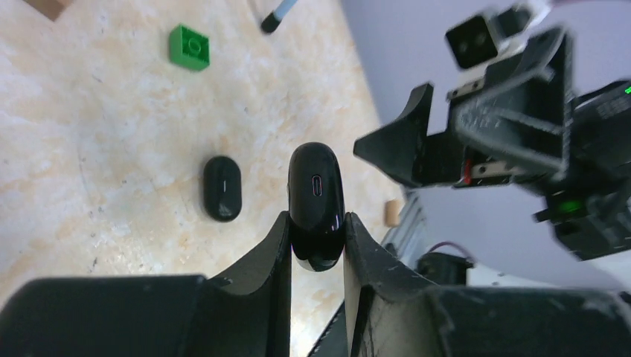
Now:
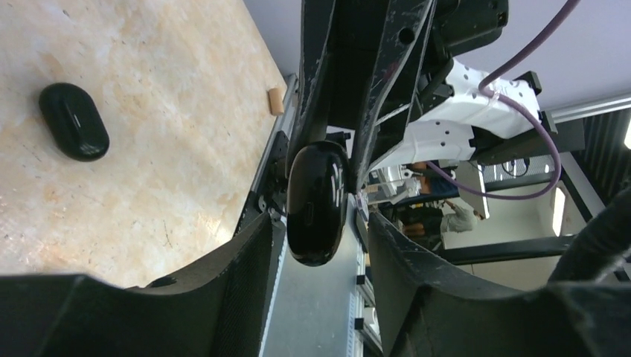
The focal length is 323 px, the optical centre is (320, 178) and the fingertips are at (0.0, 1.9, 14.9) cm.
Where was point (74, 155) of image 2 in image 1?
[212, 214]
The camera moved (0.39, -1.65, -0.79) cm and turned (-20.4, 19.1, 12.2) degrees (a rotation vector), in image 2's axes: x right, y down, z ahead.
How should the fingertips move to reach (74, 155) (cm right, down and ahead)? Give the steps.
Match in image 1: (212, 214)
Lens distortion: small
Corrected for the turn = (212, 214) rotated by (20.4, -19.1, -12.2) degrees = (69, 133)
Parallax in y = 133 - 155 = -22 px
Pixels from centre = 133 - 178 = -45 px
Depth = (focal length × move down - pixels from centre × move ahead) / parallax = (323 × (-1.65) - (-45) × (-0.79)) / (-22) = (-532.95 - 35.55) / (-22) = -568.5 / (-22) = 25.8 cm
Right of the camera ≈ -19.9 cm
Down from the camera ≈ -1.9 cm
Offset = (right, down, depth) - fingertips = (-19.9, -1.9, 25.8) - (0.0, 1.9, 14.9) = (-19.9, -3.8, 10.9) cm
Would closing now pinch that exact spot? no
